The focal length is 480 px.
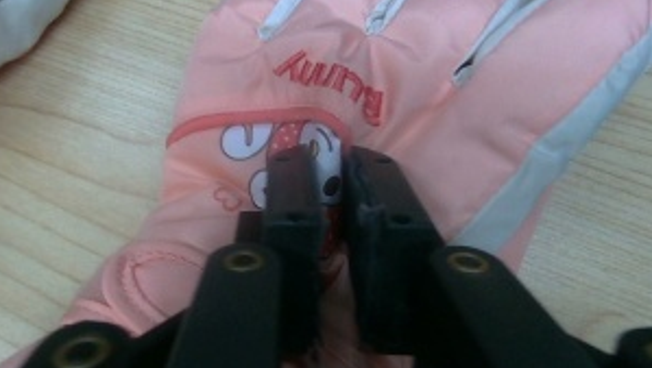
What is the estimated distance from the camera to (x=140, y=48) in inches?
5.79

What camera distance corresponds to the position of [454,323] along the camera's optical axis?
0.06 meters

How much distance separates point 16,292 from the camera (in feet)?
0.39

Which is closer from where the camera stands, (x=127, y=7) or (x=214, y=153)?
(x=214, y=153)

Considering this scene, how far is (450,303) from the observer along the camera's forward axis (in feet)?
0.21

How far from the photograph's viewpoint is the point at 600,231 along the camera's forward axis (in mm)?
145

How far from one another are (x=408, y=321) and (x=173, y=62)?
0.361 feet

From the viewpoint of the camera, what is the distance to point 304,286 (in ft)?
0.26

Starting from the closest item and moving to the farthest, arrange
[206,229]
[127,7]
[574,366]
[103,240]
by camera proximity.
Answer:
[574,366]
[206,229]
[103,240]
[127,7]

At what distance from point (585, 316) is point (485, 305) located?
0.292ft

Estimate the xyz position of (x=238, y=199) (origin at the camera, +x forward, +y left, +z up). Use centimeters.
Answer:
(10.5, 2.0, -0.3)

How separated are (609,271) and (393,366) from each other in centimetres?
8.5

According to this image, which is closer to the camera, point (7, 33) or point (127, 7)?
point (7, 33)

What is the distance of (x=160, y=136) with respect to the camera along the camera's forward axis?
0.451 ft

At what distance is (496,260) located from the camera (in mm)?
74

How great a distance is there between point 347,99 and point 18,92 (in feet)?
0.34

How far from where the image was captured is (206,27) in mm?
131

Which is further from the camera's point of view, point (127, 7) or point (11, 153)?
point (127, 7)

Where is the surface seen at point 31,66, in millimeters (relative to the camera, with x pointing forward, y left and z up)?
(141, 94, 37)

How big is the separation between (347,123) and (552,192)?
0.240 feet

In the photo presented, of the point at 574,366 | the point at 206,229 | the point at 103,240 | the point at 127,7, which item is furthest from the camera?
the point at 127,7

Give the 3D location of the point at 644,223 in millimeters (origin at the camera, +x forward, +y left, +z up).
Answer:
(147, -92, -11)

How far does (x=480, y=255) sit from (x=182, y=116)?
79mm
